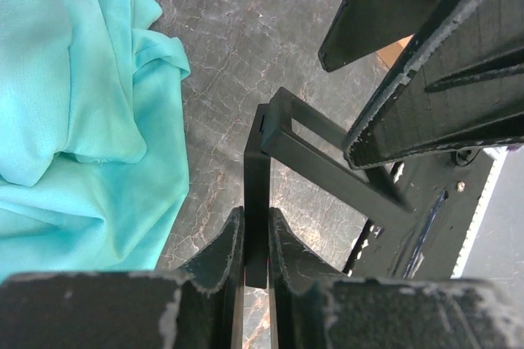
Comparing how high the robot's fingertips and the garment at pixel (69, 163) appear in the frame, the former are lower.
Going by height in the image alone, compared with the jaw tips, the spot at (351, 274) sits lower.
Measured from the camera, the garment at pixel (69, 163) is 19 cm away.
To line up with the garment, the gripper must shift left.
